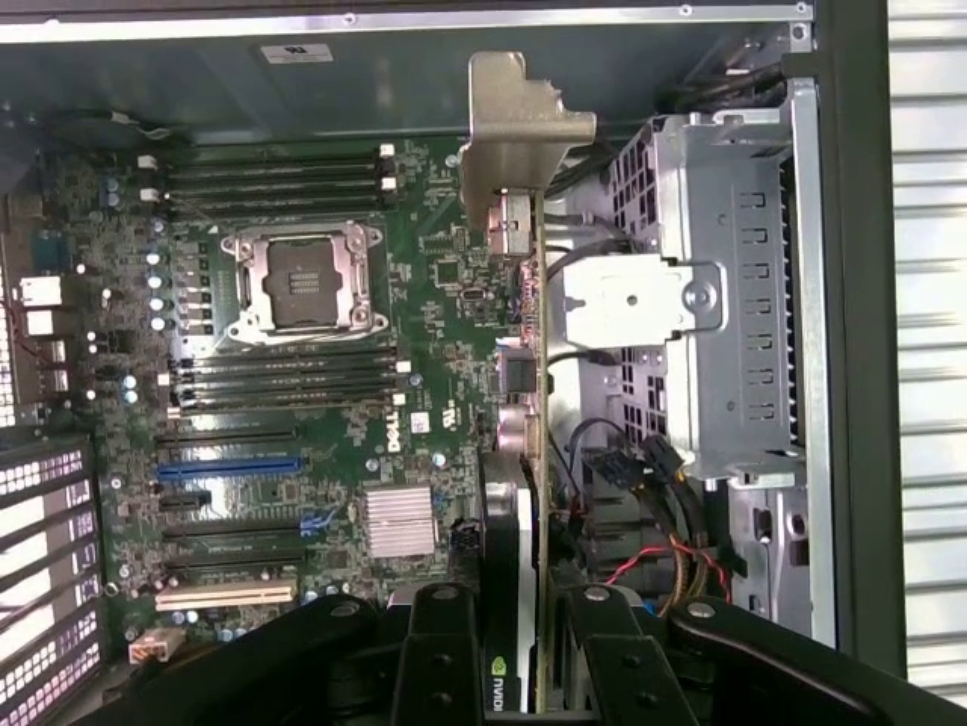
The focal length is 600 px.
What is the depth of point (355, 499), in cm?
39.0
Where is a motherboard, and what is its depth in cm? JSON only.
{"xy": [296, 313], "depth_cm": 38.2}
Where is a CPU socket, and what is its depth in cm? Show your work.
Position in the image: (304, 273)
Edges: (237, 288), (367, 279)
Size in pixels = √((367 − 237)² + (288 − 279)²) = 130 px
Real size ≈ 8.2 cm
Depth = focal length × real size ÷ size in pixels = 600 × 8.2 ÷ 130 = 37.8 cm
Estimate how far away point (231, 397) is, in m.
0.382
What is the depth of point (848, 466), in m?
0.254
